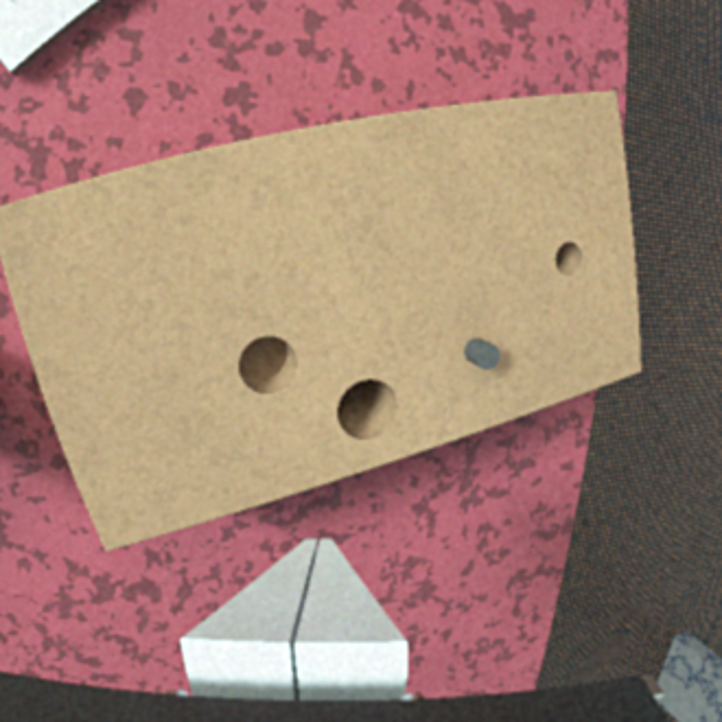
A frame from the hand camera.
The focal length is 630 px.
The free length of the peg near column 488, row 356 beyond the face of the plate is 0.01 m.
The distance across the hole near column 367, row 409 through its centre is 0.02 m.
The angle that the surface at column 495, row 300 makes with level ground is 0°.
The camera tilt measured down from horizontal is 67°.
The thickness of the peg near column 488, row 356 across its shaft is 0.01 m.
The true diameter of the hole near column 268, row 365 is 0.02 m.
